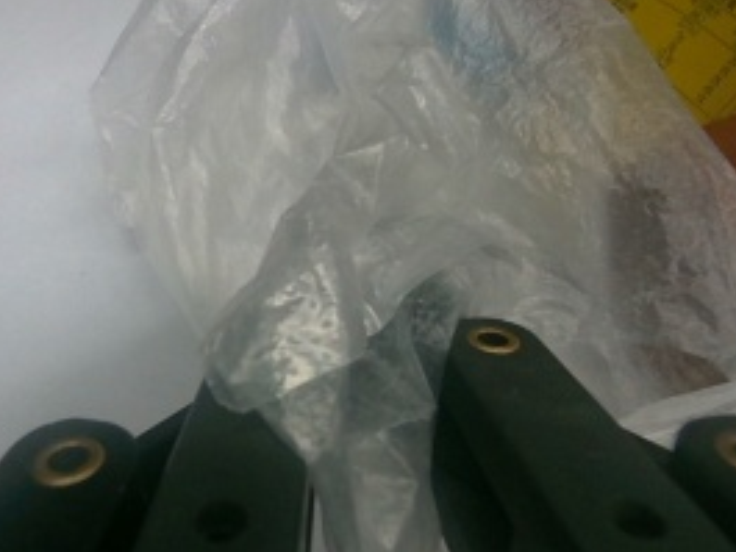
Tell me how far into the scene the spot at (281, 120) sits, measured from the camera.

Its depth is about 125 mm.

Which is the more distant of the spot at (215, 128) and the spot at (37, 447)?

The farther one is the spot at (215, 128).

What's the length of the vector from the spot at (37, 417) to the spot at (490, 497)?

I'd say 90 mm.

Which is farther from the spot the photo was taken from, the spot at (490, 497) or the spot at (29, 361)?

Probably the spot at (29, 361).

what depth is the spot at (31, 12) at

Maybe 173 mm.

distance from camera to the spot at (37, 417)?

About 112 mm from the camera.

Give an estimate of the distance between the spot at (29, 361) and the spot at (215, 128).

Estimated: 61 mm.

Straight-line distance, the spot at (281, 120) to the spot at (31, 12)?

Close to 109 mm.

